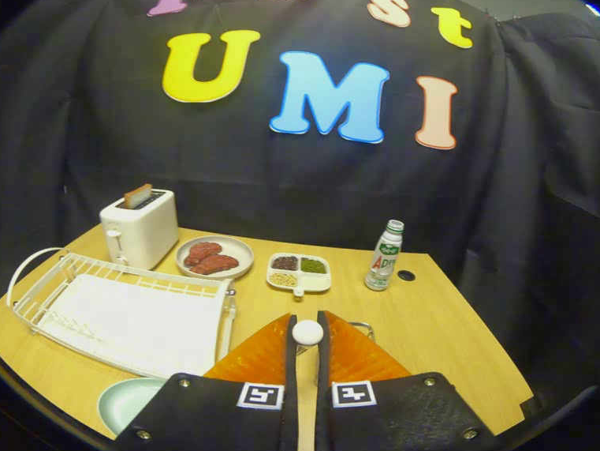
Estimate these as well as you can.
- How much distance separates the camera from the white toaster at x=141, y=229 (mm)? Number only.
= 502
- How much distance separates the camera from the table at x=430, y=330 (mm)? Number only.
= 462
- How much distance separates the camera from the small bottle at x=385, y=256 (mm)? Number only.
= 567
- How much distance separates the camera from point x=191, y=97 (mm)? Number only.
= 652
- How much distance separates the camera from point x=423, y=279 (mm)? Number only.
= 677
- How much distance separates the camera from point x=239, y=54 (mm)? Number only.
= 605
